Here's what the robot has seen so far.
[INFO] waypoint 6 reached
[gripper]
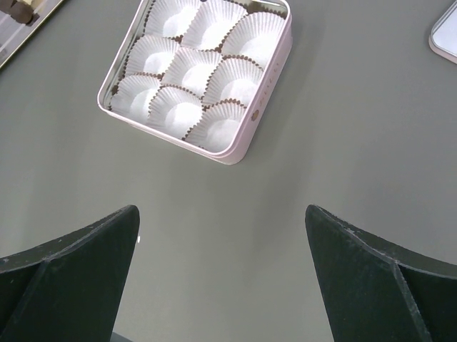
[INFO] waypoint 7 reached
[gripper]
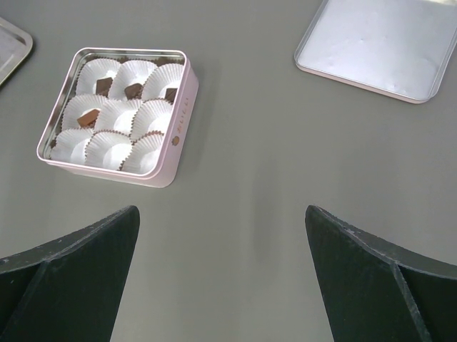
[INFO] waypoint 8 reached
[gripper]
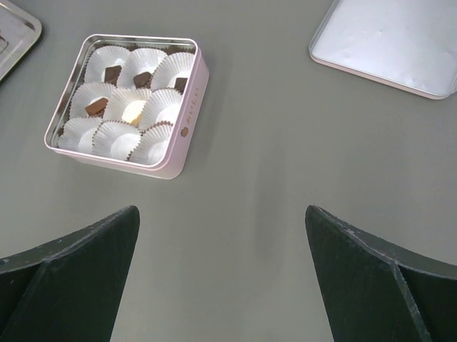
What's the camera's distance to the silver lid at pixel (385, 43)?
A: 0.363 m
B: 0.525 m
A: 0.363 m
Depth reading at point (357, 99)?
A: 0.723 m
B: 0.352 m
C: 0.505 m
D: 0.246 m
B: 0.352 m
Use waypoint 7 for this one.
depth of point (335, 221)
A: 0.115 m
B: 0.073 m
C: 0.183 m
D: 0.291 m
A: 0.115 m
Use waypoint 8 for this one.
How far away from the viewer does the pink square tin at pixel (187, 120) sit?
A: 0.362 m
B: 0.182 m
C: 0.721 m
A: 0.362 m
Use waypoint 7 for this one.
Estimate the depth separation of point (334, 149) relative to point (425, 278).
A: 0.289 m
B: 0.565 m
A: 0.289 m
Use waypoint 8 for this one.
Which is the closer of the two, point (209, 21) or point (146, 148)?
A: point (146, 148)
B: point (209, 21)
A: point (146, 148)
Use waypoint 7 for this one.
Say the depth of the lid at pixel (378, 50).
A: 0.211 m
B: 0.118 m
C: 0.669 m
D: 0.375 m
D: 0.375 m
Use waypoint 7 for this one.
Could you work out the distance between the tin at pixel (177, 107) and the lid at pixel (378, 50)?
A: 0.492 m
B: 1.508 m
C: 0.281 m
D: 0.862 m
C: 0.281 m
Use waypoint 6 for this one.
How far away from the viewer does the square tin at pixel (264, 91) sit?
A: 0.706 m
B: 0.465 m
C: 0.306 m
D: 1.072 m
C: 0.306 m
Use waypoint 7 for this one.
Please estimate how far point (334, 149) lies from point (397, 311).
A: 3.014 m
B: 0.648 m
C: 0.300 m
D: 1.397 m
C: 0.300 m
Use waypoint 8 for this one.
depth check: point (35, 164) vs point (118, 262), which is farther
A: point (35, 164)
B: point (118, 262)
A: point (35, 164)
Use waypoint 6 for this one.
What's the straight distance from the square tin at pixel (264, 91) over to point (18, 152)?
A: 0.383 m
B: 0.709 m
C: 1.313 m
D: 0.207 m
A: 0.383 m
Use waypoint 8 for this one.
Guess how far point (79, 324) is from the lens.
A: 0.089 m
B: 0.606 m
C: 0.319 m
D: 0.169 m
A: 0.089 m
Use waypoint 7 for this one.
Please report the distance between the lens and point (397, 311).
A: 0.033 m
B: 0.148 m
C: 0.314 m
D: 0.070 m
D: 0.070 m
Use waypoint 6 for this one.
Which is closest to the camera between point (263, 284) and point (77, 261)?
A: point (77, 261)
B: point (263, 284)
A: point (77, 261)
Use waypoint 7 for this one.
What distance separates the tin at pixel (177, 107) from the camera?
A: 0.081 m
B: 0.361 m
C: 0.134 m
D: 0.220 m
B: 0.361 m
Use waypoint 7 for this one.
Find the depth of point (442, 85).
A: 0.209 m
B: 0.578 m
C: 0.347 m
C: 0.347 m
